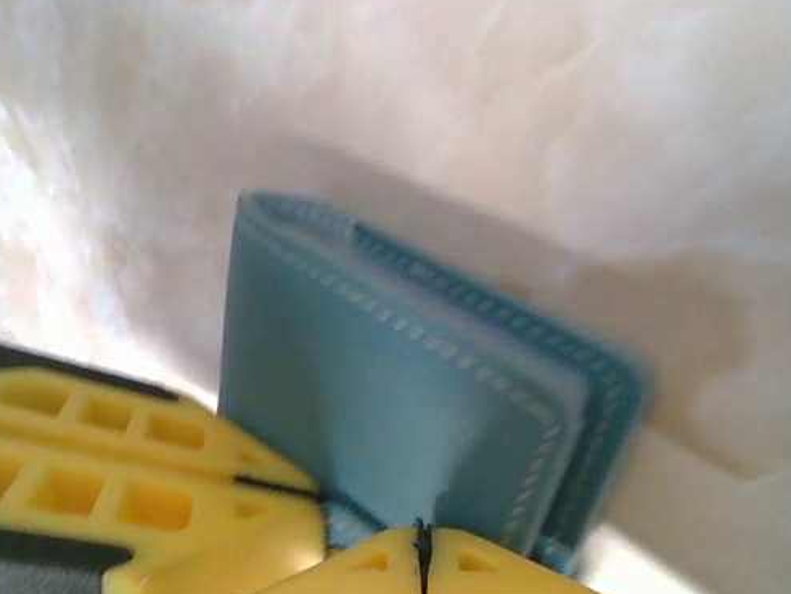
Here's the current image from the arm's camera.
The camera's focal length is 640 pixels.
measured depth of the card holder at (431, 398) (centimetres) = 9.3
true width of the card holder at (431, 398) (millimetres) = 73
